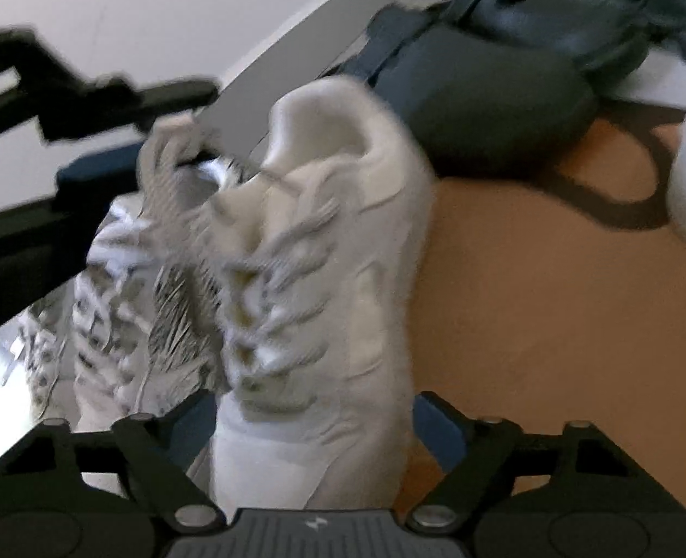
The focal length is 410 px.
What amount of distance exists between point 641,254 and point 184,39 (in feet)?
1.504

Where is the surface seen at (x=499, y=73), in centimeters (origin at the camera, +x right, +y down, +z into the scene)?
(9.9, -13.0, 22.1)

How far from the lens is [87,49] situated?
0.294 meters

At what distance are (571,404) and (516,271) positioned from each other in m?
0.080

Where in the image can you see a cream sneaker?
[323,287]

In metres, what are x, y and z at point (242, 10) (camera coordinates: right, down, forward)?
(-0.118, -0.334, 0.413)

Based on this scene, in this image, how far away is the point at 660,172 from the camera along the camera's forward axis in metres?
0.202

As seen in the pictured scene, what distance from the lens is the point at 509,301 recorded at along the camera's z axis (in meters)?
0.202

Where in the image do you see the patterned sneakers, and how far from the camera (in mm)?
(121, 282), 189 mm

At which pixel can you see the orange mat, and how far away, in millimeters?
(541, 314), 190 millimeters

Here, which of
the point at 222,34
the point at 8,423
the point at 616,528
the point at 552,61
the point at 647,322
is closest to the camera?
the point at 616,528

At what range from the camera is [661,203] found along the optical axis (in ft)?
0.625

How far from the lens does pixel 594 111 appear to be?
21.5 cm

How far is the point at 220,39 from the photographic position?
0.402 metres

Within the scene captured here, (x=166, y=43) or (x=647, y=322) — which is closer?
(x=647, y=322)

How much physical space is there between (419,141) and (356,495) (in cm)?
21.9

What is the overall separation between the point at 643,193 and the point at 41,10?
51.2 cm

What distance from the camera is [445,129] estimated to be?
24.6 cm

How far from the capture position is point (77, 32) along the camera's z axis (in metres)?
0.279

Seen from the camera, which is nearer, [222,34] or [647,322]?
[647,322]
